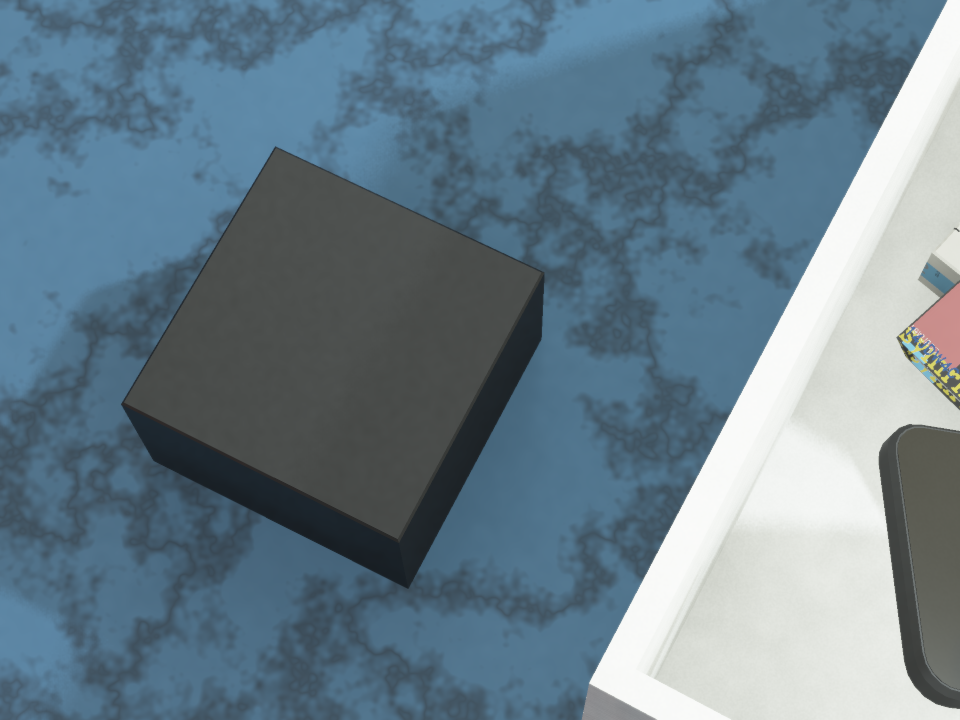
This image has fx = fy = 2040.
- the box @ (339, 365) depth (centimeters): 65.0
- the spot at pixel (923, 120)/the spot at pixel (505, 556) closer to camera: spot at pixel (923, 120)
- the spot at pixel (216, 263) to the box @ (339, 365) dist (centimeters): 5.4
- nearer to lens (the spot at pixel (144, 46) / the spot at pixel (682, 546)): spot at pixel (682, 546)
